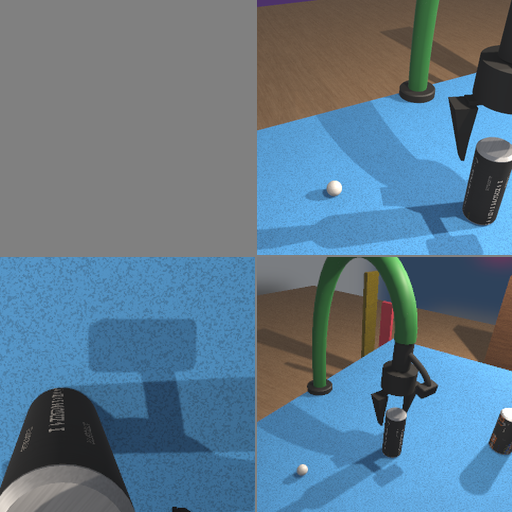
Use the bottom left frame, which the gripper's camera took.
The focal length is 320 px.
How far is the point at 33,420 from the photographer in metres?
0.167

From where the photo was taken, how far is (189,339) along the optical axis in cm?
24.4

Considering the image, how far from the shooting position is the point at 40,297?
0.216 m

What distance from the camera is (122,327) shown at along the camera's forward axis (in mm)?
232

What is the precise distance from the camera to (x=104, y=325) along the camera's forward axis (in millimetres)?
229

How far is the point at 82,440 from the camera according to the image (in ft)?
0.437
